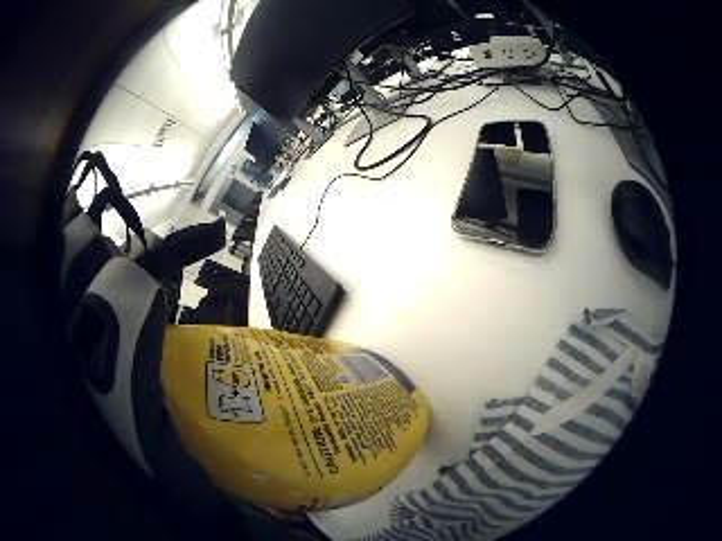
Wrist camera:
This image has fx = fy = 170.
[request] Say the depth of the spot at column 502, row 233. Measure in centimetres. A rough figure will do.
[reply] 10 centimetres
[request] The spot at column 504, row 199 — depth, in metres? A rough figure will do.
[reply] 0.10 metres
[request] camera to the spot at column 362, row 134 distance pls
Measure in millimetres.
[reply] 383 millimetres
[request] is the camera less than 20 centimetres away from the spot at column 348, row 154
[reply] No
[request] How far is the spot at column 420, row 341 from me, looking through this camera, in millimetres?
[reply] 112 millimetres
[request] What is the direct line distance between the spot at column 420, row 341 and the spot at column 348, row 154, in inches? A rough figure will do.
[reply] 17 inches
